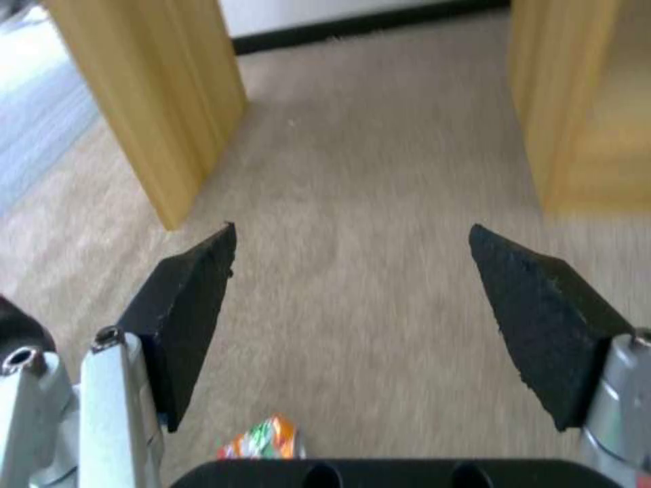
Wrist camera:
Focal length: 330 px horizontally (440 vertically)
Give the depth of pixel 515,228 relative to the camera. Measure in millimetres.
502

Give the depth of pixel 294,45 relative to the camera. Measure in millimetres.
1099

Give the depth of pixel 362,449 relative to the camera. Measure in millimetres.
377

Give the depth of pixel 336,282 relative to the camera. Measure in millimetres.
518

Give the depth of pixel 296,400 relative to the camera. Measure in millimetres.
424

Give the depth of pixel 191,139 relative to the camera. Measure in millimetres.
723

